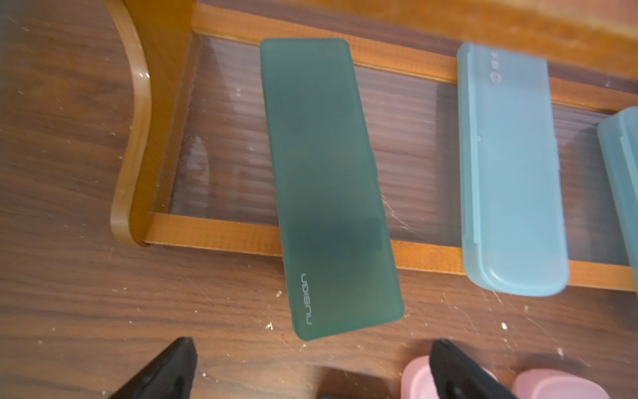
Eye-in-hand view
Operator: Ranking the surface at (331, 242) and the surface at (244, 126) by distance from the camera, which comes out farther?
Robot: surface at (244, 126)
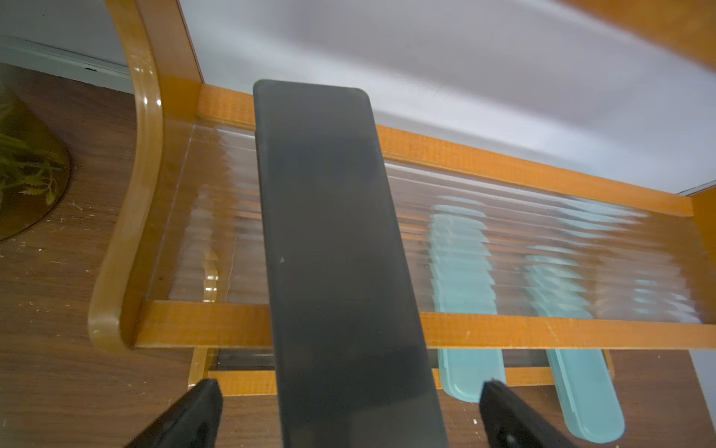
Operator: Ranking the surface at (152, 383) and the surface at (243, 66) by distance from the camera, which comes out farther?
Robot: surface at (243, 66)
